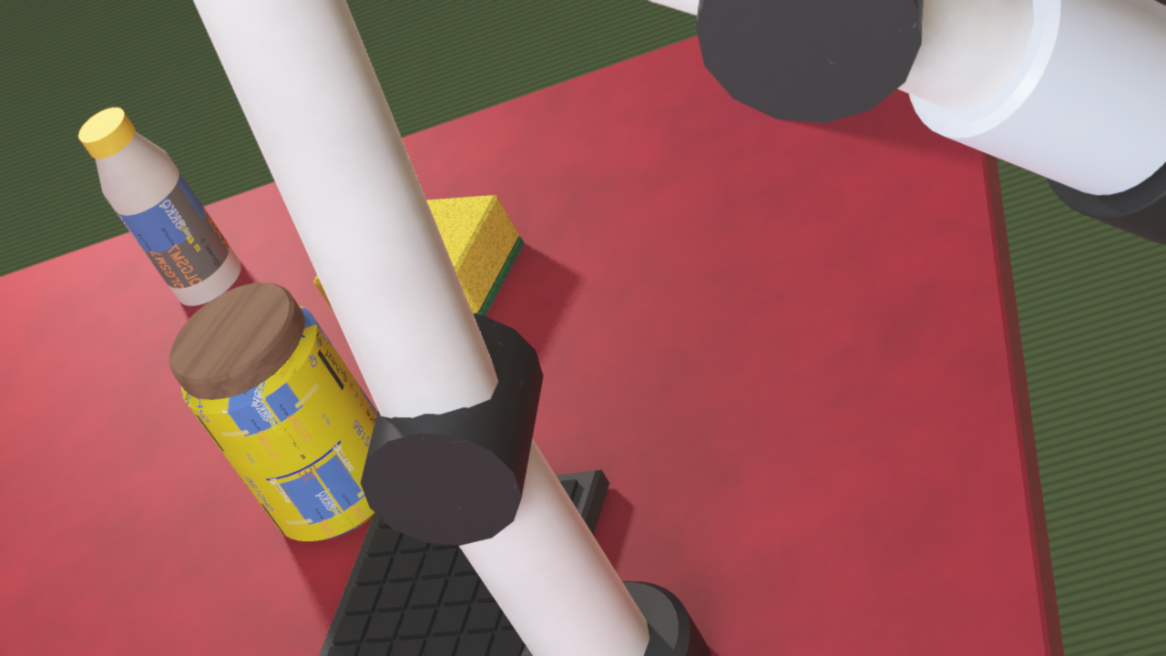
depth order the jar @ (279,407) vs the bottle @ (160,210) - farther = The bottle
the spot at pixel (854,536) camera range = 1.23 metres
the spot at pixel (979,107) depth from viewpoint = 0.84 metres
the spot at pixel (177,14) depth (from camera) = 3.73 metres
